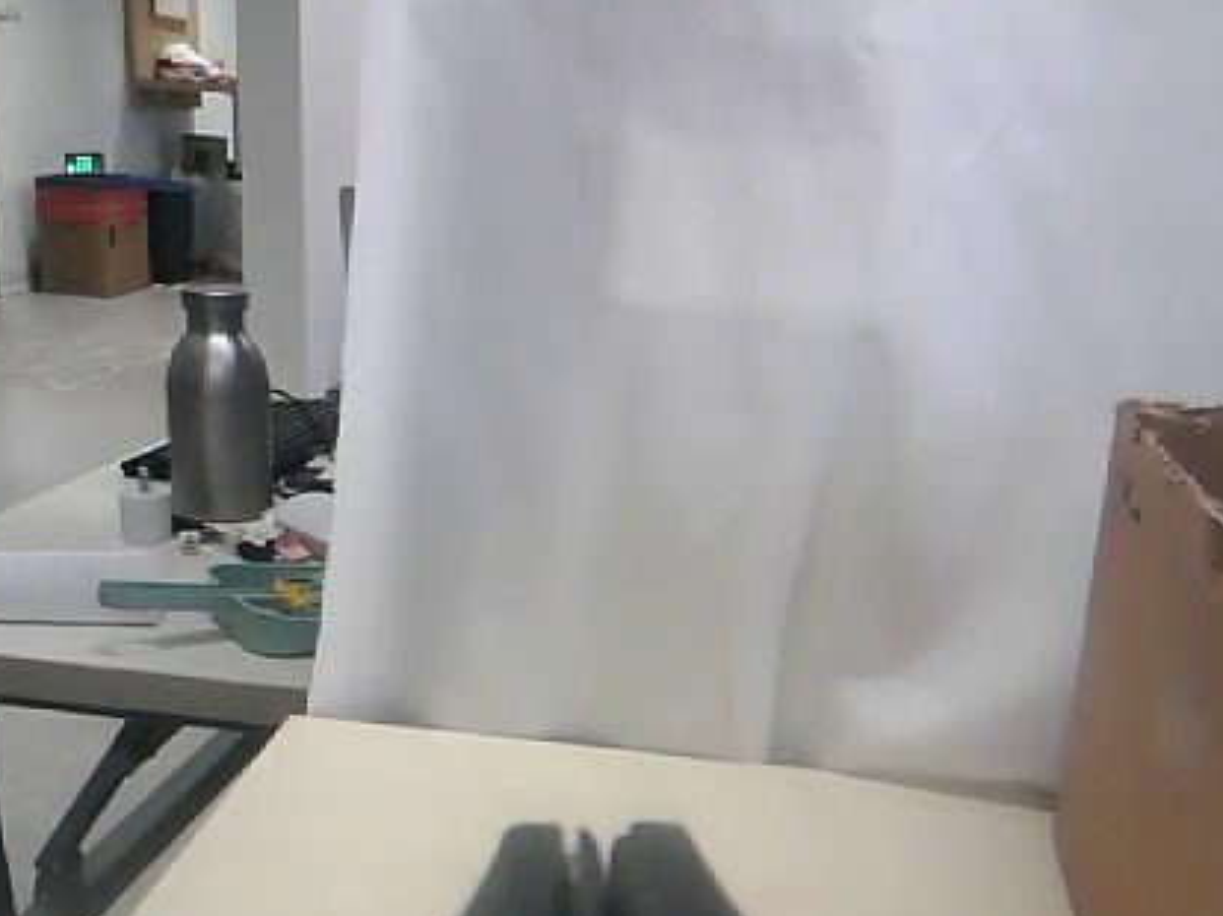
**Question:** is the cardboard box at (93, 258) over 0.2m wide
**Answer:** yes

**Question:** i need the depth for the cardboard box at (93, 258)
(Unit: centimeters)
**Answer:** 553.7cm

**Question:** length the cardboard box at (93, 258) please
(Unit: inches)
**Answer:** 15.2in

